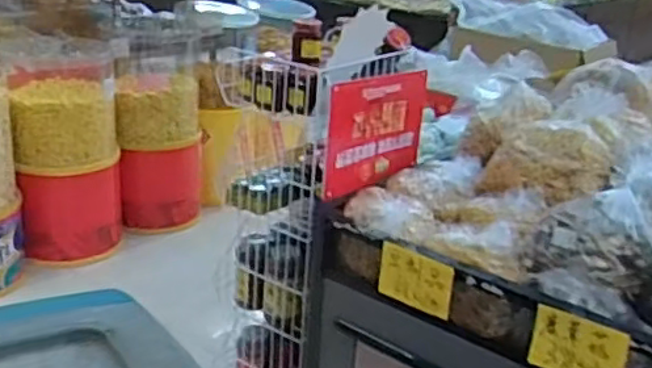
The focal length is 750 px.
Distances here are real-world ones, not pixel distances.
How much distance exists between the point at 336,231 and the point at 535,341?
0.436m

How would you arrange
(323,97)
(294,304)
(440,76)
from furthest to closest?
(440,76), (294,304), (323,97)

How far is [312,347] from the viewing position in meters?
1.556

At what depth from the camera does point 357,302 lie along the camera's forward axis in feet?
4.675

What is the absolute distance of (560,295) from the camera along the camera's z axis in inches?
47.39

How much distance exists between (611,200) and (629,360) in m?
0.292

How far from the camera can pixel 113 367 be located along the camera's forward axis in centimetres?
72.0

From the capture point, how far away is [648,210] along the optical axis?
129.1 centimetres

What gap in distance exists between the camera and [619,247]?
1223 mm

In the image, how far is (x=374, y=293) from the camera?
1410 millimetres

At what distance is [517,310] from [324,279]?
410 millimetres

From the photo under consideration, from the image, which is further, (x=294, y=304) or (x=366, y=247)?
(x=294, y=304)

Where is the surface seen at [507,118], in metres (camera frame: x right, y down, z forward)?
(0.414, -0.148, 1.715)

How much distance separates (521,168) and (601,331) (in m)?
0.495

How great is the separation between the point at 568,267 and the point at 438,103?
1311 mm

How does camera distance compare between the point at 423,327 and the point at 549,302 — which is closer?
the point at 549,302

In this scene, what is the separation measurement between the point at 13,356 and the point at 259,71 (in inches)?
37.71

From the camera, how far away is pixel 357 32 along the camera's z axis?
150.1 centimetres

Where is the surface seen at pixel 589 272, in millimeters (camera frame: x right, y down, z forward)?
(423, 142, 1204)

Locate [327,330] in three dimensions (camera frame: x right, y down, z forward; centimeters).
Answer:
(0.3, 29.0, 149.7)

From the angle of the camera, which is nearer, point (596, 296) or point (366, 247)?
point (596, 296)

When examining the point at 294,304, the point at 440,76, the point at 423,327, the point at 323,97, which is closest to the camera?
the point at 423,327

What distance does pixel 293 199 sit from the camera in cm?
158.8
